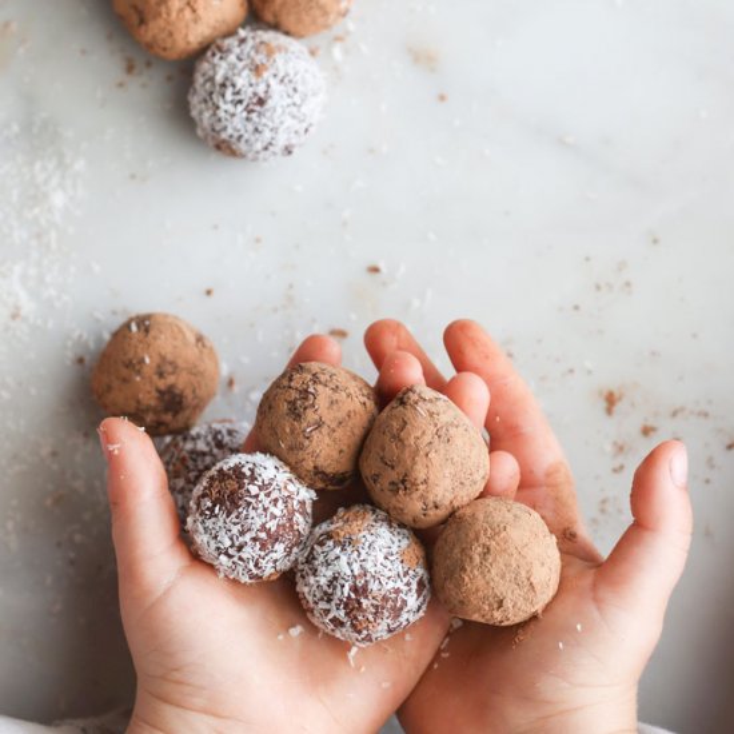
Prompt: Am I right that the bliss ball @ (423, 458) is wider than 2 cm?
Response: yes

